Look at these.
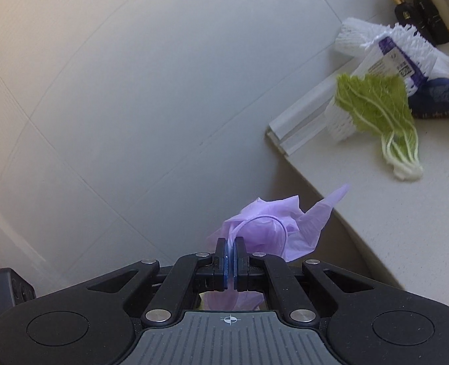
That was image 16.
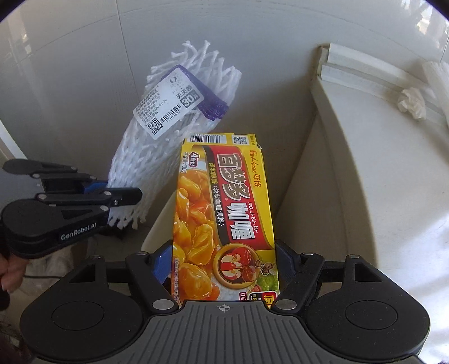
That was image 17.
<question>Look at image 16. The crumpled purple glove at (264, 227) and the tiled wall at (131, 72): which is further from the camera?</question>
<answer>tiled wall</answer>
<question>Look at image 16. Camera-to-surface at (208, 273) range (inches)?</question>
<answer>3.6</answer>
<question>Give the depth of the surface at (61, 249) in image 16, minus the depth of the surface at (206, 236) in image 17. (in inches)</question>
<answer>15.3</answer>
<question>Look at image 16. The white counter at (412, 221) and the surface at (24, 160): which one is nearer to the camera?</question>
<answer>white counter at (412, 221)</answer>
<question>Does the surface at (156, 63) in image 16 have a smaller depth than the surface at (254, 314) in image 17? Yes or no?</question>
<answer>No.</answer>
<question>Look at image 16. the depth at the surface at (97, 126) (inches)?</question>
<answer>16.2</answer>
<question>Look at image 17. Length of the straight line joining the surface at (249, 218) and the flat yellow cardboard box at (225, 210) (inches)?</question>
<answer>0.6</answer>
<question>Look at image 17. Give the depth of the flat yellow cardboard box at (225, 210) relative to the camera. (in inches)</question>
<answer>4.9</answer>
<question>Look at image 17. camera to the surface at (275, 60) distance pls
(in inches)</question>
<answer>10.7</answer>
